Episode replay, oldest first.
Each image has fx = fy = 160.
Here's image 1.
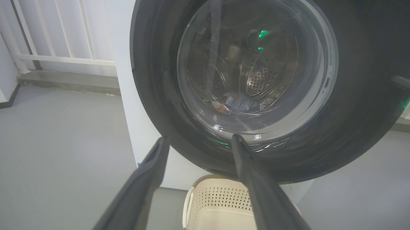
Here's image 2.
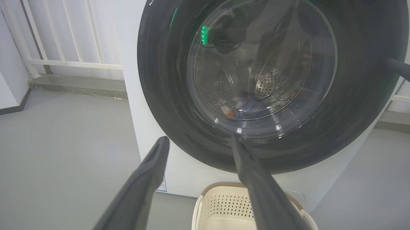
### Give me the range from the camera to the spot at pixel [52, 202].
0.503 m.

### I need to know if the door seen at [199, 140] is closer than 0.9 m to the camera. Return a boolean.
True

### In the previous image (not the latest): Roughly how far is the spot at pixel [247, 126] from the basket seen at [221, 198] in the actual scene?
0.267 m.

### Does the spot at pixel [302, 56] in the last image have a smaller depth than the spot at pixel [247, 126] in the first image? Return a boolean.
True

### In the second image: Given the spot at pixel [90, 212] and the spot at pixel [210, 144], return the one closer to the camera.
The spot at pixel [210, 144].

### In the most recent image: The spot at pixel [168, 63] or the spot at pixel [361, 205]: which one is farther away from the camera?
The spot at pixel [361, 205].

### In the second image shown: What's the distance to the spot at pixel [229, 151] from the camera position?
0.380 m.

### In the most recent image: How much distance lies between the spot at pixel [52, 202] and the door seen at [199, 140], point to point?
0.571 m.

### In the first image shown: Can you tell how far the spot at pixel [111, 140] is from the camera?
0.779 m.

